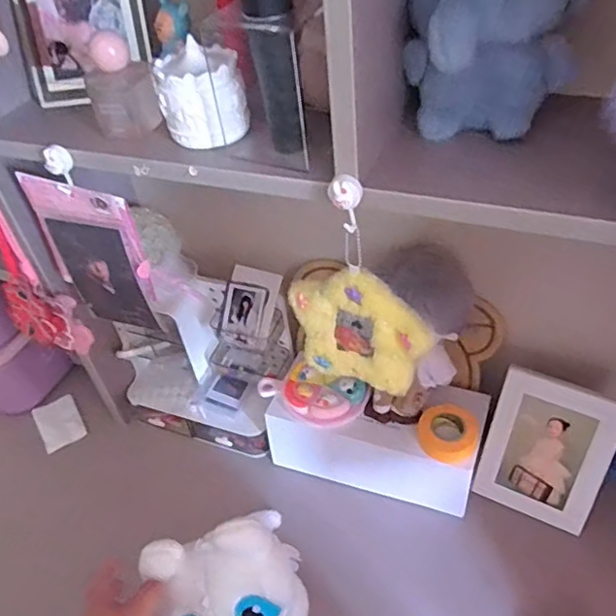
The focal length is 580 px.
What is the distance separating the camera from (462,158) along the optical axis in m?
0.52

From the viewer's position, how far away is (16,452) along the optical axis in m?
1.12

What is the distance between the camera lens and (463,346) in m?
0.75

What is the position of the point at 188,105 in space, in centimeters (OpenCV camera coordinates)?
(-10.1, -17.0, 50.4)

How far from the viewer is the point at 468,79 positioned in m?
0.47

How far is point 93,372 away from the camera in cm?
83.1

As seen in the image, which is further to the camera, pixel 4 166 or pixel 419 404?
pixel 419 404

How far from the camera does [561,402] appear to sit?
689 mm

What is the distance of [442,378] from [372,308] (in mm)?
238

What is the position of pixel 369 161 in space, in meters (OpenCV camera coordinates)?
(0.050, -0.116, 0.470)

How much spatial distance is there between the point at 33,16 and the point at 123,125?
0.583 feet

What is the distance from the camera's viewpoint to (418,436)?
70.9 cm

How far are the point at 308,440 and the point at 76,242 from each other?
1.278 ft

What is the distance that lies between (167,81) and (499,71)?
10.58 inches

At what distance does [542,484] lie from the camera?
72.4 centimetres

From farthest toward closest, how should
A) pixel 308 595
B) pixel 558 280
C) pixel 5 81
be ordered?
1. pixel 558 280
2. pixel 308 595
3. pixel 5 81

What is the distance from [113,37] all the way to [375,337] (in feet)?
1.14

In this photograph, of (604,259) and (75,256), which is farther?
(604,259)

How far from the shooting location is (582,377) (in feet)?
2.36

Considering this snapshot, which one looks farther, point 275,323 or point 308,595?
point 275,323

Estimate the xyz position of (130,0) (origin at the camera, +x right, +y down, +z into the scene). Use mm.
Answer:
(-177, -306, 605)

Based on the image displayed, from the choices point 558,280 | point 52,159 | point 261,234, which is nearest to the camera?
point 52,159

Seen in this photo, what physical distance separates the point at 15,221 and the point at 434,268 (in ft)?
1.56
